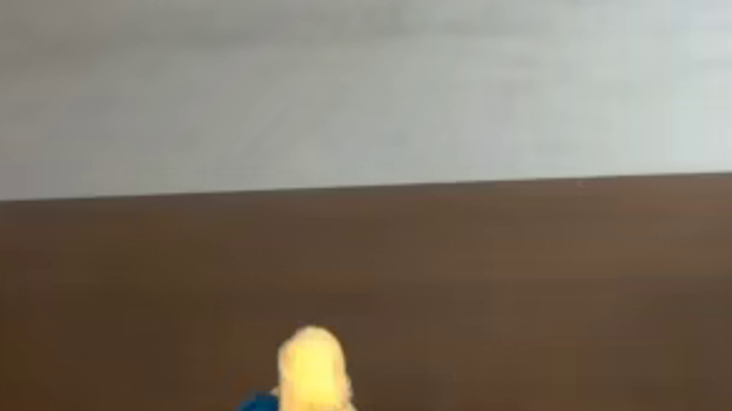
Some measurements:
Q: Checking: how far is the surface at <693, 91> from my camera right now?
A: It's roughly 56.5 centimetres from the lens.
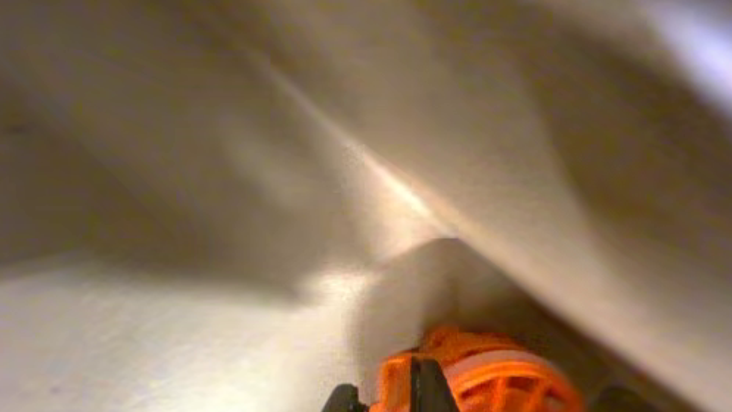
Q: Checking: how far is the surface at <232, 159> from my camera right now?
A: It's roughly 10.4 centimetres from the lens.
